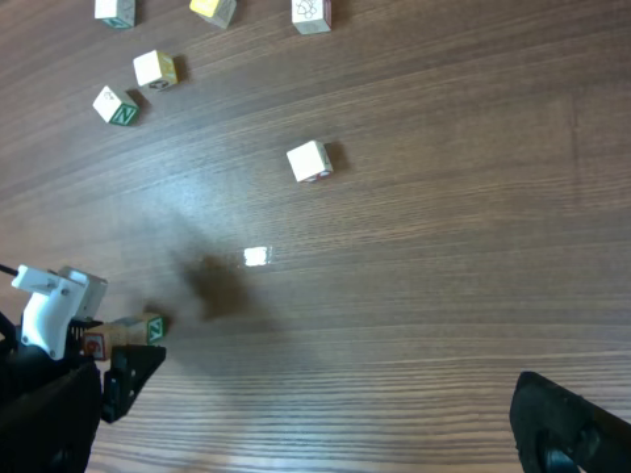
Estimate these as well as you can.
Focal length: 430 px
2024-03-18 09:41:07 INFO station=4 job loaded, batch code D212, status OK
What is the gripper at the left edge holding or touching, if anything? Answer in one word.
Blocks
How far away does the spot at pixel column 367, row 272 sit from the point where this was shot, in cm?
~42.3 centimeters
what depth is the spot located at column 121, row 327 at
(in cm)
~43.9 centimeters
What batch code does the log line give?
Batch code D212
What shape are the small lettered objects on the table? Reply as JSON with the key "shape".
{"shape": "cube"}
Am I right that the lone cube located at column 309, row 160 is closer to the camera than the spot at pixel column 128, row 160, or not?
yes
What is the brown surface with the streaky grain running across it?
It is a wood-grain surface, such as a tabletop or floor.
